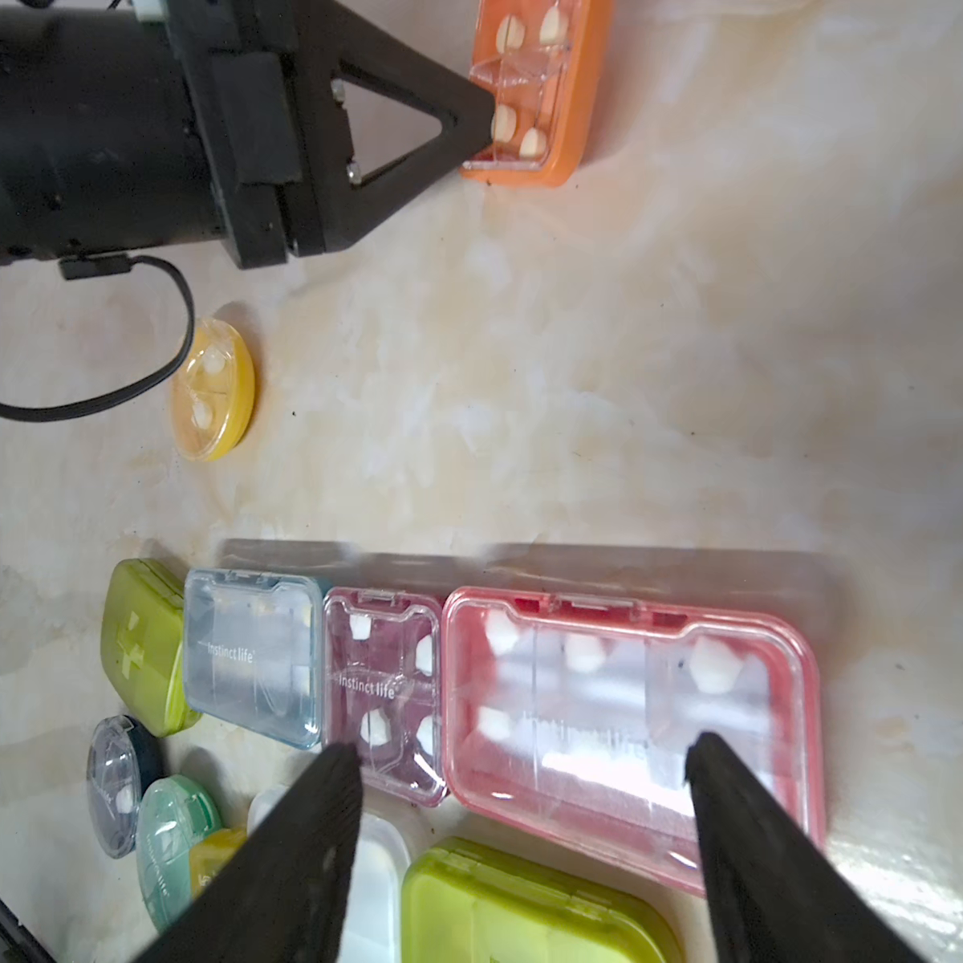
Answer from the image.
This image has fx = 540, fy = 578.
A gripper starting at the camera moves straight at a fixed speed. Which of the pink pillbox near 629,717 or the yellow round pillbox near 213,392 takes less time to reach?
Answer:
the pink pillbox
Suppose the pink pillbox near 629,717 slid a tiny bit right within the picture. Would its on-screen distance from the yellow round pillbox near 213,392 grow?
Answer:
yes
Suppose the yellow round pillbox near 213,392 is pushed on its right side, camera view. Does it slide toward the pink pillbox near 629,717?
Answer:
no
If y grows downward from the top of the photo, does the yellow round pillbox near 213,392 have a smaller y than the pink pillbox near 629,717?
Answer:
yes
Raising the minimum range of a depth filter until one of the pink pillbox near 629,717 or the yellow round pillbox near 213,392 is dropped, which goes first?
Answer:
the pink pillbox
